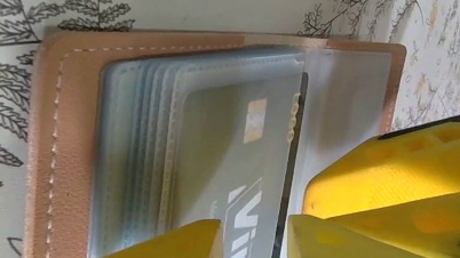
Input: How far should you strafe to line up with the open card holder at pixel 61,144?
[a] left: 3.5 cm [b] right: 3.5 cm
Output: [a] left: 3.5 cm
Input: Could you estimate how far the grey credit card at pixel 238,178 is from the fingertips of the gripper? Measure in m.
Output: 0.022 m.
